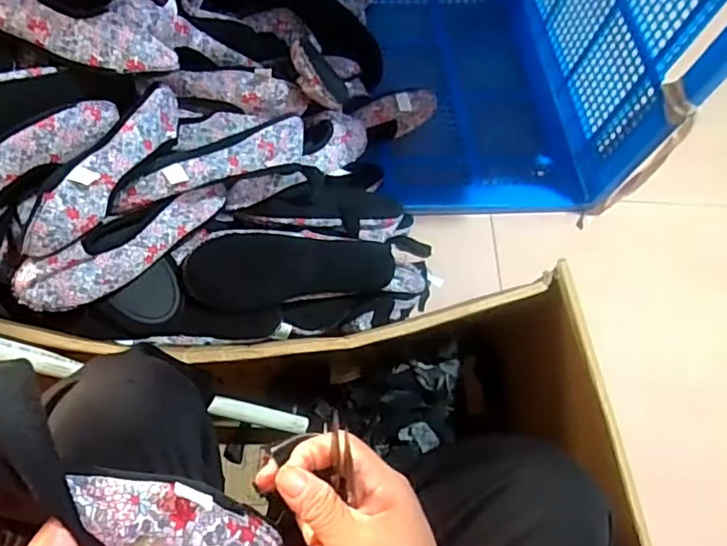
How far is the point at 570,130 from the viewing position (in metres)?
1.153

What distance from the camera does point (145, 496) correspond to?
0.301 m

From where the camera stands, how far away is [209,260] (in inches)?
26.90

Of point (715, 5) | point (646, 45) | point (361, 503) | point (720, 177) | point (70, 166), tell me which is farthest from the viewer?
point (720, 177)

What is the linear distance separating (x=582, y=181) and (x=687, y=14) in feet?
1.023

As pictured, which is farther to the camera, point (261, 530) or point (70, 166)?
point (70, 166)

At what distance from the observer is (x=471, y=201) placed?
1044 millimetres

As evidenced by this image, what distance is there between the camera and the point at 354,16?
1099mm

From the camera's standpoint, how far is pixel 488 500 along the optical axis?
0.468 m

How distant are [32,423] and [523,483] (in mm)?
353

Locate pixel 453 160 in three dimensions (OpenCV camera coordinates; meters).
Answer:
(0.158, -0.203, 1.093)

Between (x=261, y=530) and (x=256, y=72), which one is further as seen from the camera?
(x=256, y=72)

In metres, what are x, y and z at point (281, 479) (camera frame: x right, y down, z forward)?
(-0.047, 0.117, 0.333)

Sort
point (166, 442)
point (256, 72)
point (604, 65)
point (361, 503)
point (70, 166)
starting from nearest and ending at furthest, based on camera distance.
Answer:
point (361, 503), point (166, 442), point (70, 166), point (256, 72), point (604, 65)

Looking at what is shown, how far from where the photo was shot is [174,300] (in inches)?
26.46

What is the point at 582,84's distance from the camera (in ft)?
3.690

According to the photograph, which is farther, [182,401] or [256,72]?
[256,72]

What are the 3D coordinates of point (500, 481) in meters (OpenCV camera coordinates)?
(0.103, 0.160, 0.473)

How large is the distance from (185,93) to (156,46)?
0.090 m

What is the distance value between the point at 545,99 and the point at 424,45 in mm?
260

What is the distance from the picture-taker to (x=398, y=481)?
33.8cm

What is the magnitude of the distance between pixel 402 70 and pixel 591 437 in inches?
30.51

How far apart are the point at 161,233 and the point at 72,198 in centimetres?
10.8
